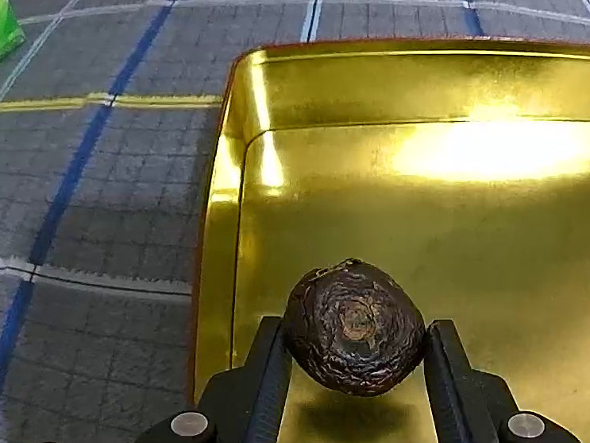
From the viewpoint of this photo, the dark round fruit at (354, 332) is 10.8 centimeters away.
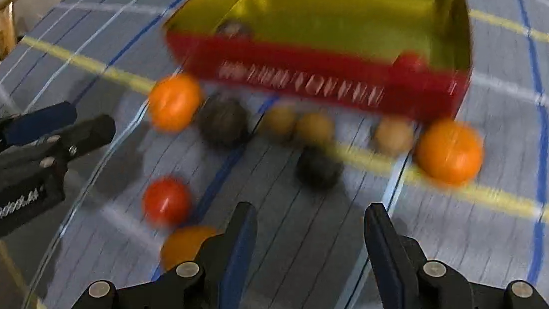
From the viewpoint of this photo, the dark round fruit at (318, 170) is 17.1 centimeters away.
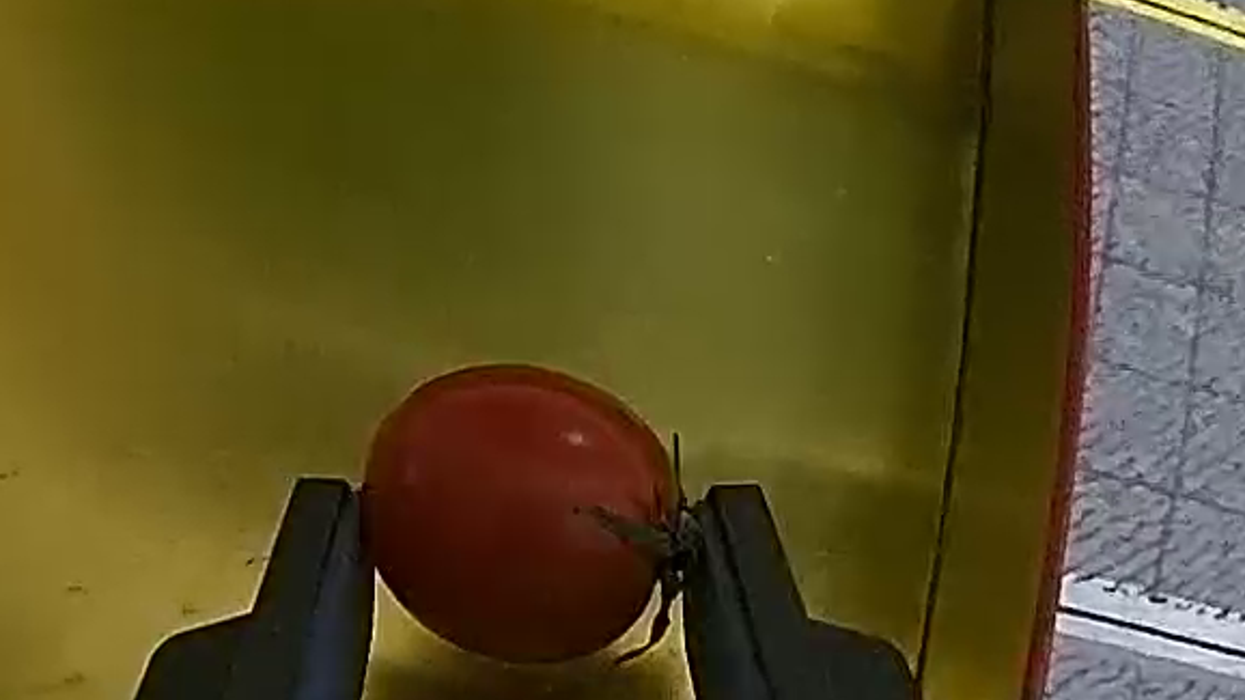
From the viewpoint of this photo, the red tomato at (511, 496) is 10.9 centimeters away.
